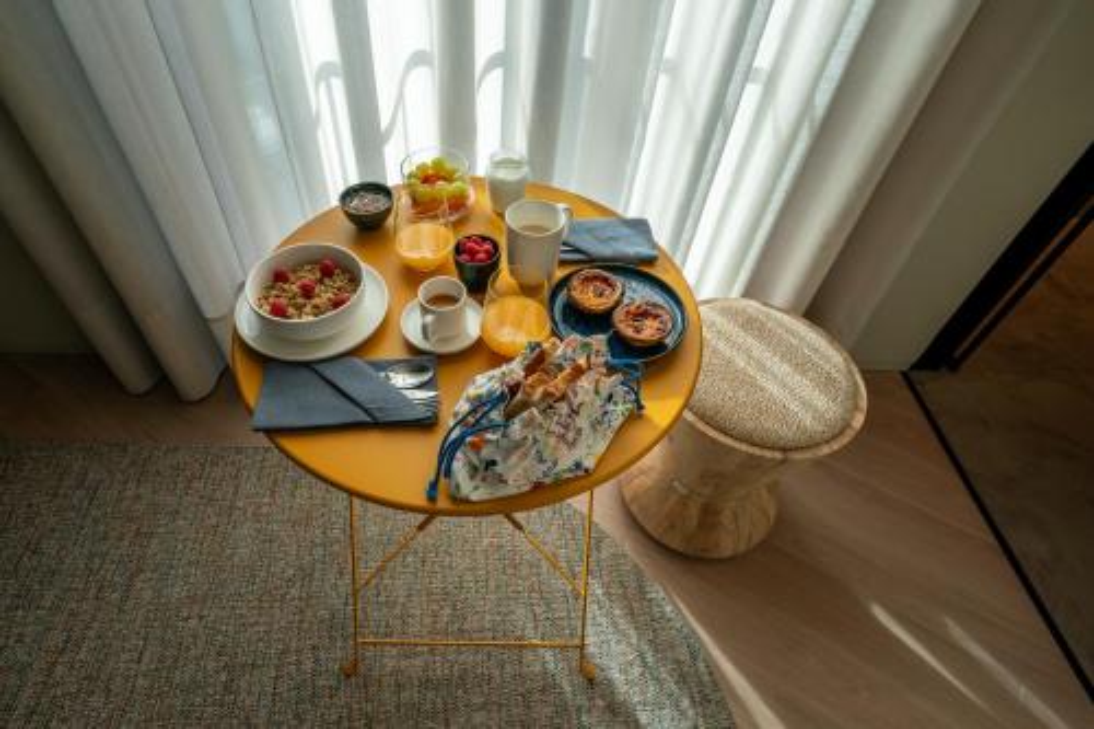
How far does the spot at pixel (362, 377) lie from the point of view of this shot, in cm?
95.2 cm.
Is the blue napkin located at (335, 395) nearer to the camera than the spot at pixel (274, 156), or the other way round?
The blue napkin located at (335, 395).
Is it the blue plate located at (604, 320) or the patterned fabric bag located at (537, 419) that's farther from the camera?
The blue plate.
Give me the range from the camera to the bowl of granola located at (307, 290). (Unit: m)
0.998 m.
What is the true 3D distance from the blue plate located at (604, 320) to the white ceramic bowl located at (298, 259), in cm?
41.2 cm.
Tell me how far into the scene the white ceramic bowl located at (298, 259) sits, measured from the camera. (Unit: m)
1.034 m.
